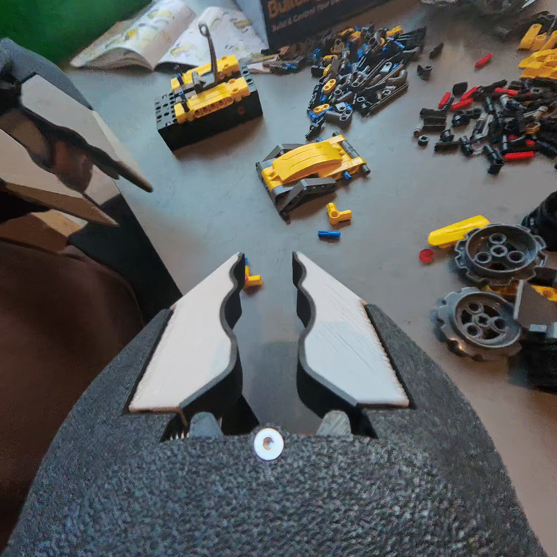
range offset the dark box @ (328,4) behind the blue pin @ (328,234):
10.4cm
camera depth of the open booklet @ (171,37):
36.3cm
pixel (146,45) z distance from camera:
34.3cm
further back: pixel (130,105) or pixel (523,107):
pixel (130,105)
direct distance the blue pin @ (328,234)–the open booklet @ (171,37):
40.5cm
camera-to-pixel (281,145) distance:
21.6cm
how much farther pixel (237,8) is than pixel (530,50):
14.8cm
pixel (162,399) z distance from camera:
6.2cm
